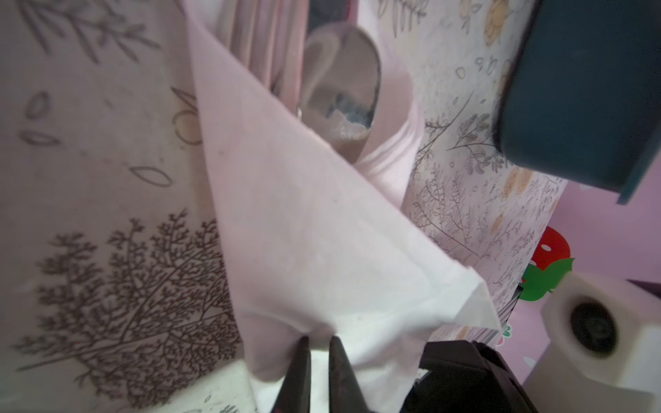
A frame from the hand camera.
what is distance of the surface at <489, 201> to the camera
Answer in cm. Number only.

19

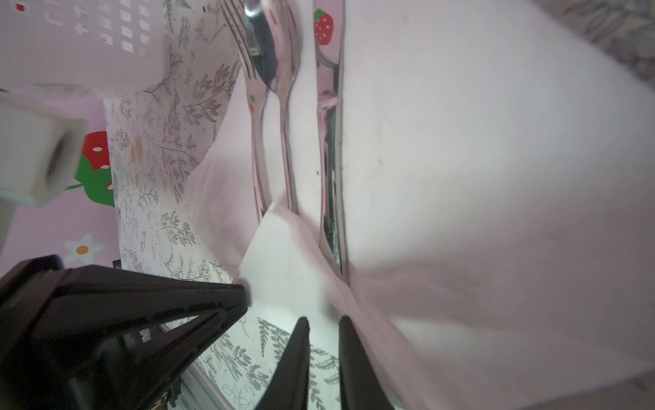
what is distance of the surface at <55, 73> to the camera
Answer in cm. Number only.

17

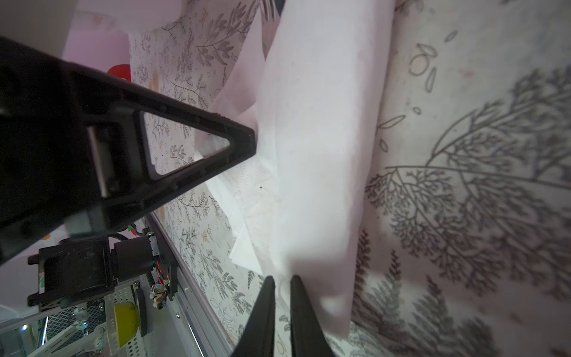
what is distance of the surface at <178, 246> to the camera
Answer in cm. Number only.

30

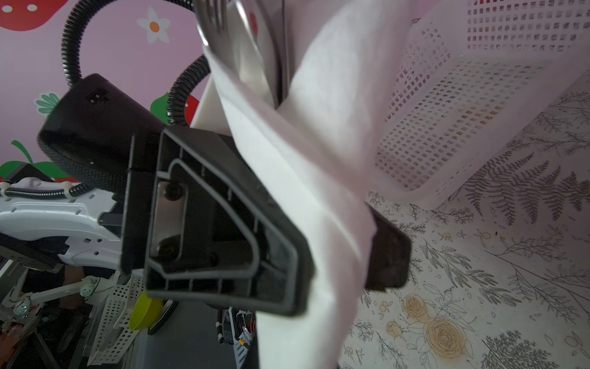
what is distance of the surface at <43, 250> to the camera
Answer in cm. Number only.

30

